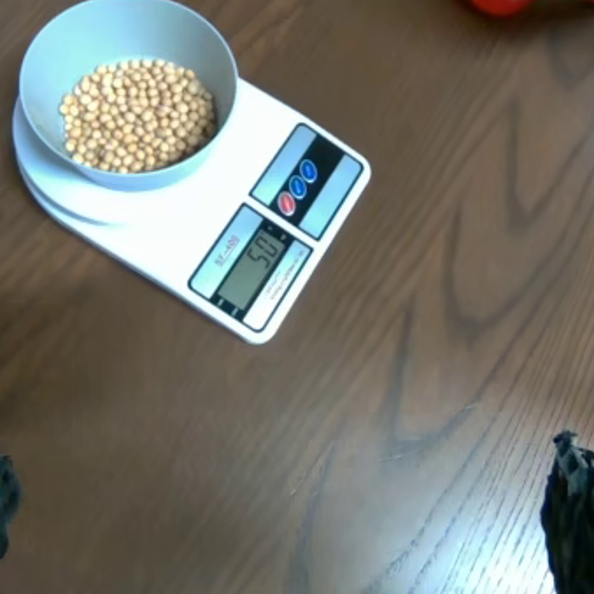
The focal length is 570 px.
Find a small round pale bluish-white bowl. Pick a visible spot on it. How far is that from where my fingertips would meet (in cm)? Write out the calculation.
Where the fingertips would meet: at (279, 481), depth ≈ 9.5 cm
Small round pale bluish-white bowl: at (118, 27), depth ≈ 34.7 cm
Forward = object depth − fingertip depth = 34.7 − 9.5 = 25.2 cm
Right of the fingertips ≈ -10.2 cm
Down from the fingertips ≈ -18.8 cm
Total distance = √(forward² + right² + down²) = √(25.2² + (-10.2)² + (-18.8)²) = 33.1 cm
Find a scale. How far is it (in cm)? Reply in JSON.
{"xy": [228, 233], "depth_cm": 36.3}
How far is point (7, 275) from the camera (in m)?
0.359
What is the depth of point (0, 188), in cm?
37.6
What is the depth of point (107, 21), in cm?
34.1
